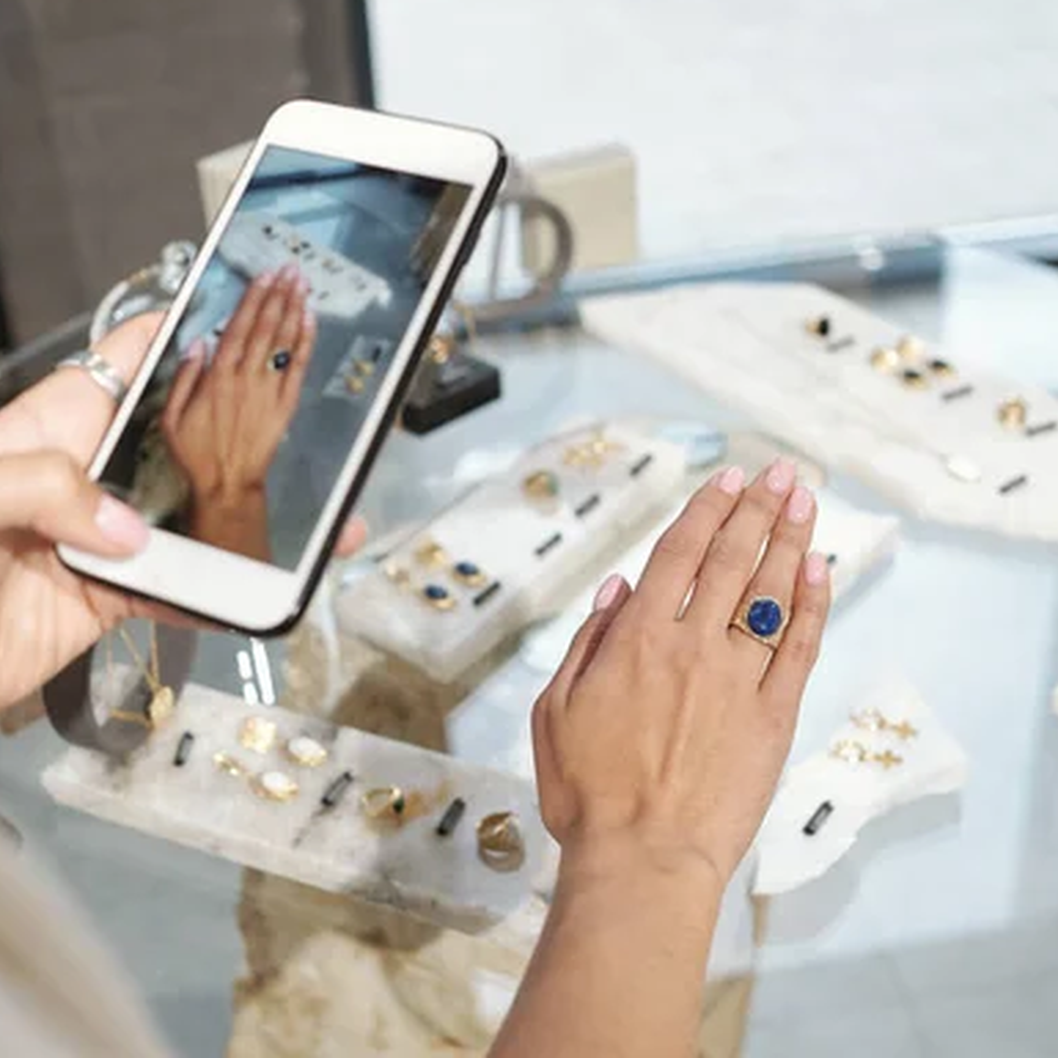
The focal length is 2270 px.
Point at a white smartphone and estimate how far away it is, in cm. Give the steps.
Location: (287, 355)
Endpoints: (171, 603), (408, 119)
Apparent span = sqrt((408 - 171)^2 + (603 - 119)^2) = 539 px
Actual span ≈ 13.0 cm
Depth = focal length * actual span / apparent span = 2270 * 13.0 / 539 = 54.7 cm
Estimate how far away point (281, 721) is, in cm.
60.7
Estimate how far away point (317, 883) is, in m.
0.568
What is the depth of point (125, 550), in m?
0.517
